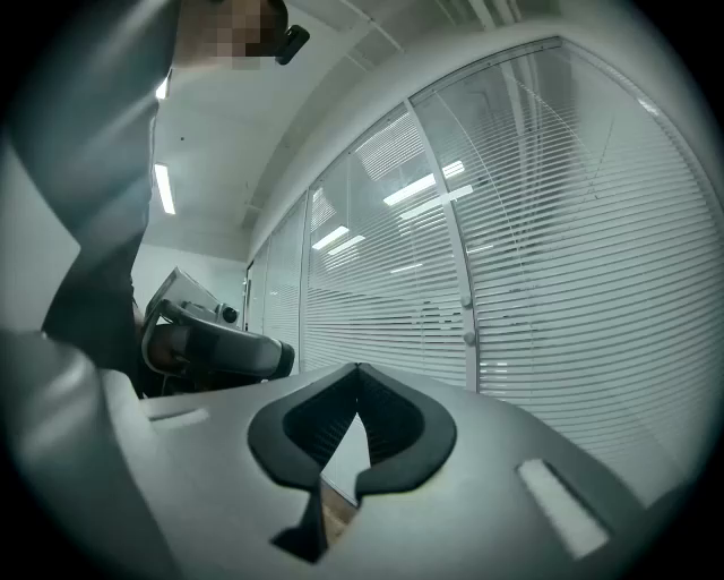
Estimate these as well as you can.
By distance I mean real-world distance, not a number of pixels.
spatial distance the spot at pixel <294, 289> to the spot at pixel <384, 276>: 80.7 cm.
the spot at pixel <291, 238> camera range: 143.5 cm.
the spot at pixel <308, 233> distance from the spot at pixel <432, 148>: 94.9 cm.
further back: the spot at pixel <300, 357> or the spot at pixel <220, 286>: The spot at pixel <220, 286>.
